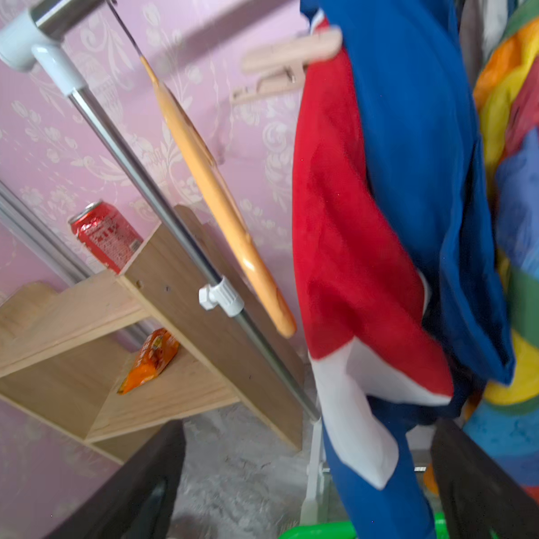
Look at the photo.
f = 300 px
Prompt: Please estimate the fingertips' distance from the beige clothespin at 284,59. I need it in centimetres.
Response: 17.9 centimetres.

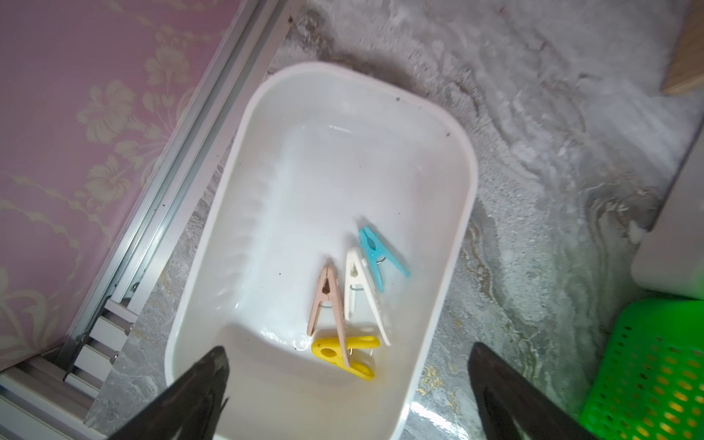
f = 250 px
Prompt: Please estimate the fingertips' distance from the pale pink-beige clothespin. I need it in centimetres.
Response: 12.7 centimetres.

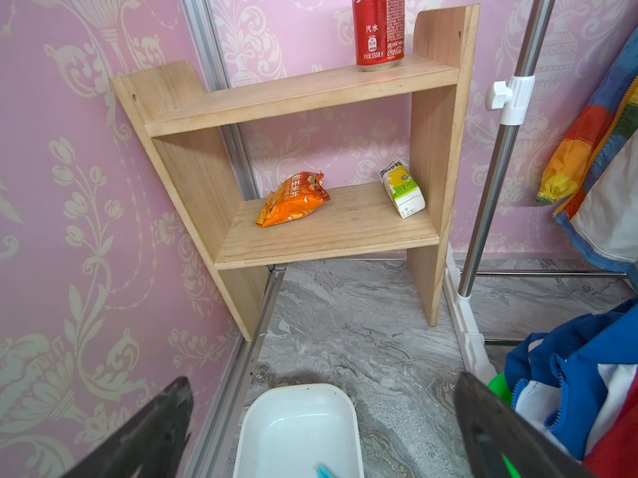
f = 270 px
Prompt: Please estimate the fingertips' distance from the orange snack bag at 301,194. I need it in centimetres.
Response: 40.2 centimetres.

